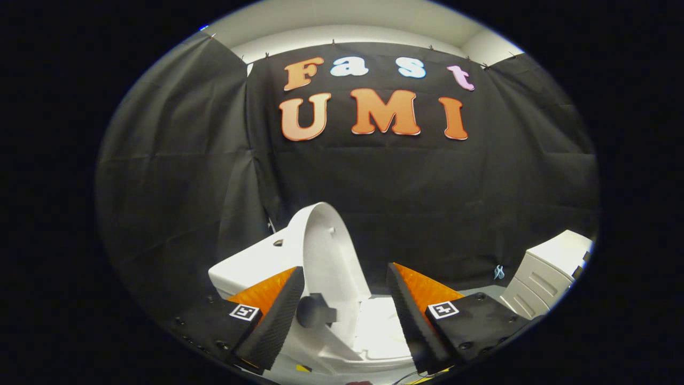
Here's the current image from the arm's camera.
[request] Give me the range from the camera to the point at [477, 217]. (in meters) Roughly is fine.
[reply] That's 0.89 meters.
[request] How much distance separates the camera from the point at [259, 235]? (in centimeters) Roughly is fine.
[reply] Roughly 92 centimeters from the viewpoint.
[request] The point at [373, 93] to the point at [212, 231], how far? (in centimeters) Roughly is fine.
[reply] Looks like 124 centimeters.
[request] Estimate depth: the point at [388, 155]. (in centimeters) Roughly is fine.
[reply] The point at [388, 155] sits about 91 centimeters away.
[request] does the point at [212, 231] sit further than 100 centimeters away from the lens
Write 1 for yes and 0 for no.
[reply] 0
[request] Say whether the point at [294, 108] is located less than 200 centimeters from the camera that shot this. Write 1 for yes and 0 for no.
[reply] 1
